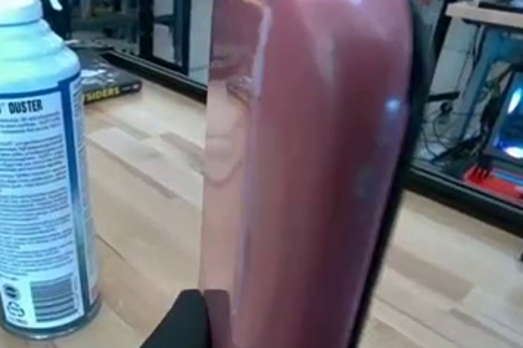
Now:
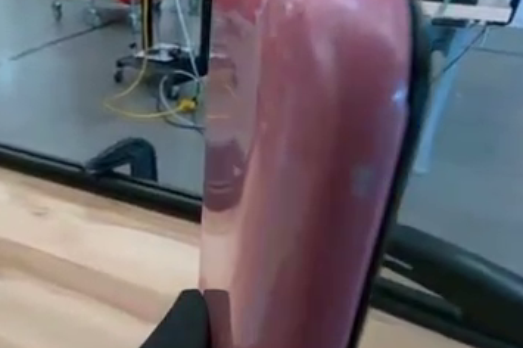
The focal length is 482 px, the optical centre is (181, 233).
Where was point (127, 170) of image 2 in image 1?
hidden
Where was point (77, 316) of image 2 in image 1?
hidden
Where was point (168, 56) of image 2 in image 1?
hidden
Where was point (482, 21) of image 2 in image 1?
out of view
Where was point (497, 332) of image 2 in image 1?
out of view
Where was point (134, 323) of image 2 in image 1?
hidden
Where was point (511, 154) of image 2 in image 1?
out of view
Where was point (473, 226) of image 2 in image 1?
out of view
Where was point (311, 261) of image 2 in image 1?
on the gripper
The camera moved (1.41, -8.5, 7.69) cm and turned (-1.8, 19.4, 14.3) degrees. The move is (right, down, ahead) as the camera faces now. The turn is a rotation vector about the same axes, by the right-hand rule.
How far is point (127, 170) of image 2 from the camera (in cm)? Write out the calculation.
Same point in image 1: hidden, so can't triangulate
Depth ≈ 49.3 cm
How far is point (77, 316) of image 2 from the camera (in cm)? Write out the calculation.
Same point in image 1: hidden, so can't triangulate
Depth ≈ 34.1 cm
